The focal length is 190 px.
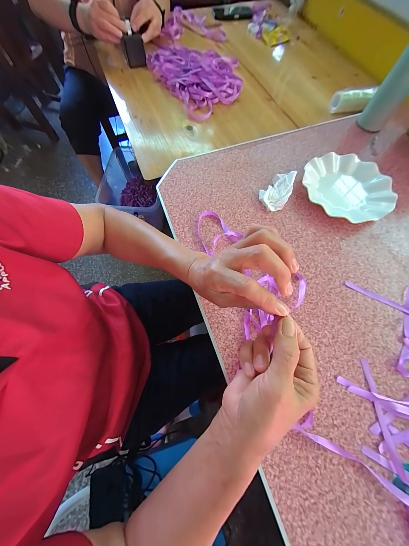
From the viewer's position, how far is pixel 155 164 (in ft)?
3.847

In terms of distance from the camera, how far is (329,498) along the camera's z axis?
0.240 meters

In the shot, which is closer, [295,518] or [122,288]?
[295,518]

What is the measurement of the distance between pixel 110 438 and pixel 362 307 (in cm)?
53.9

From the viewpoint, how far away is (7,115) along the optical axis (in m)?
1.418

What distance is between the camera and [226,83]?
570mm

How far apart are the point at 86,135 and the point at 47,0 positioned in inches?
16.20

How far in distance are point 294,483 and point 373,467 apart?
11.1 centimetres

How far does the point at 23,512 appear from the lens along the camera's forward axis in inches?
6.01

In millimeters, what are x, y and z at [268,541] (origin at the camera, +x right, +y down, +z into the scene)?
(249, 1044, 729)

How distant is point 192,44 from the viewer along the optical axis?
2.403 ft

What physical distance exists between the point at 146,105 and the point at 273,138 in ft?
1.368

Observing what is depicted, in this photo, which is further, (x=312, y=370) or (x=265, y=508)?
(x=265, y=508)

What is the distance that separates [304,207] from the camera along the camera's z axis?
0.406 metres

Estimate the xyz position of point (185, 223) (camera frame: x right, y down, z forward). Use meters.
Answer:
(-0.039, -0.103, 0.390)

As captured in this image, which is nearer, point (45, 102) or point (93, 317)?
point (93, 317)

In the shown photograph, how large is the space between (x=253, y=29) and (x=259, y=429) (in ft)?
4.027

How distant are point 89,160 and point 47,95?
1.181 metres

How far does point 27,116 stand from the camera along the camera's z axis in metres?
1.369

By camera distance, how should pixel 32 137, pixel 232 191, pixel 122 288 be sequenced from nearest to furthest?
pixel 232 191 → pixel 122 288 → pixel 32 137

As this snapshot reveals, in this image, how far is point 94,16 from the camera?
1.869ft

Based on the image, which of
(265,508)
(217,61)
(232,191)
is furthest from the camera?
(265,508)

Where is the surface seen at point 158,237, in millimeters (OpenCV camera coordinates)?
(-80, -62, 322)
